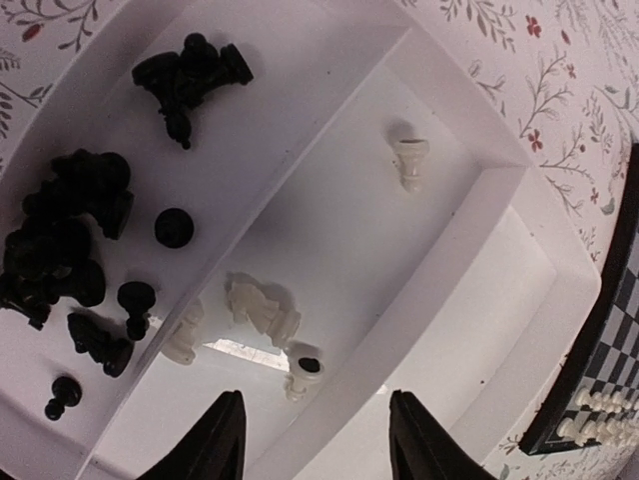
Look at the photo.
whats the distance to the pawn at x=67, y=392 from the gripper fingers
(A) 11.9 centimetres (B) 24.6 centimetres
(A) 11.9 centimetres
